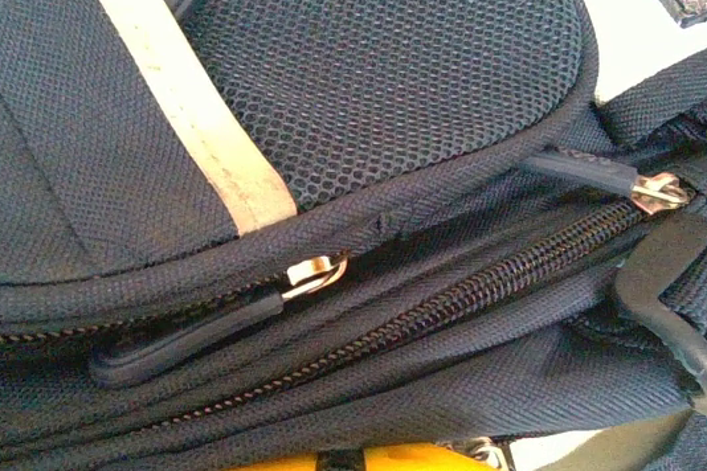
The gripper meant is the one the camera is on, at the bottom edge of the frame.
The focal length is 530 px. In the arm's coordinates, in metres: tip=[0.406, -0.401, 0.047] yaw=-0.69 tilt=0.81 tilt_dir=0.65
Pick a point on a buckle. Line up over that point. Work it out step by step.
Buckle: at (693, 323)
Where the gripper would land: (340, 450)
Gap right in the picture ≈ 0.060 m
Gap up in the picture ≈ 0.021 m
Picture right, in the arm's axes = (cos(yaw), sin(yaw)) = (cos(-0.69), sin(-0.69)) = (0.771, -0.637)
Picture up, in the arm's axes = (-sin(yaw), cos(yaw)) = (0.637, 0.771)
Move = gap right * picture right + gap up * picture up = 0.060 * (0.771, -0.637) + 0.021 * (0.637, 0.771) = (0.060, -0.022) m
Goal = tip + move = (0.406, -0.401) + (0.060, -0.022) = (0.466, -0.423) m
Length of the move = sqrt(0.060^2 + (-0.022)^2) = 0.064 m
Lined up before moving (within 0.02 m)? 0.064 >= 0.02, so no
